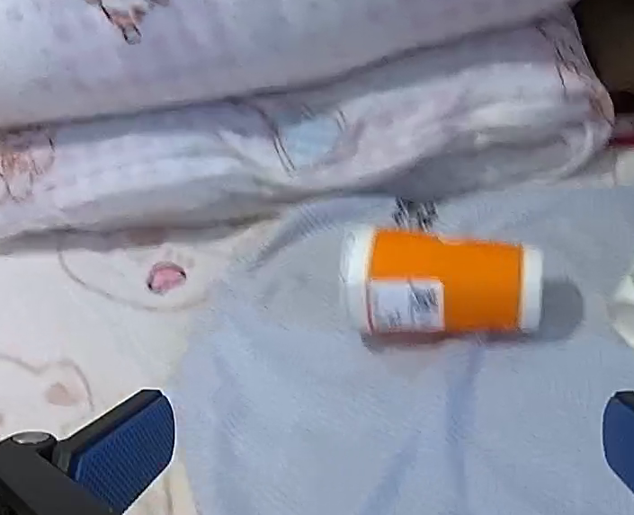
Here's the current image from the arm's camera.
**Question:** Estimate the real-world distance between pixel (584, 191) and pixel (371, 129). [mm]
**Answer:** about 195 millimetres

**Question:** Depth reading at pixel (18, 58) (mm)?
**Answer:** about 515 millimetres

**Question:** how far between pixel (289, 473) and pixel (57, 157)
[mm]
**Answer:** about 363 millimetres

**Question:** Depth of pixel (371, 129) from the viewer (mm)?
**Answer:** about 569 millimetres

